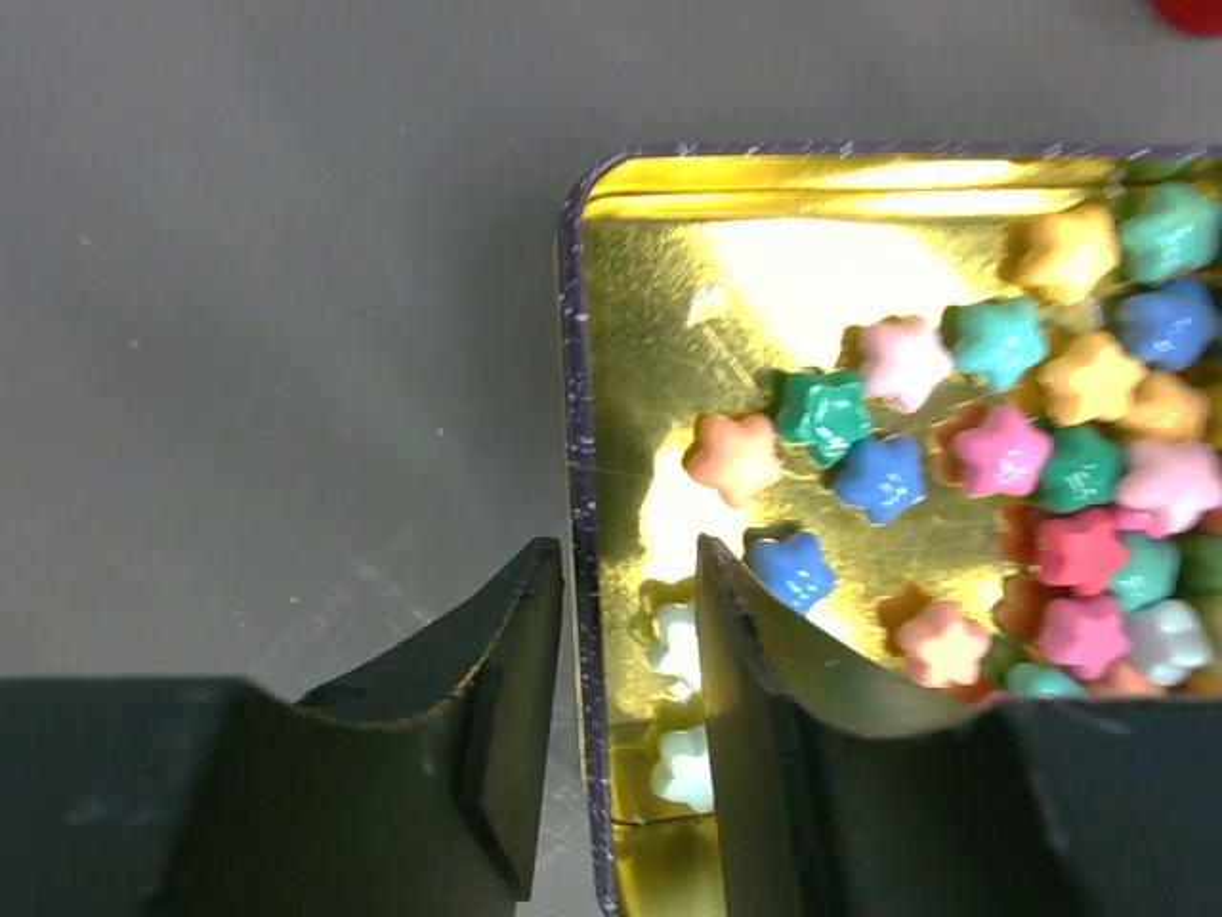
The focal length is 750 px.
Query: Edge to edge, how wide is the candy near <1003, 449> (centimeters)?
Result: 2.3
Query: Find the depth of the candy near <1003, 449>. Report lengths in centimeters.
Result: 18.7
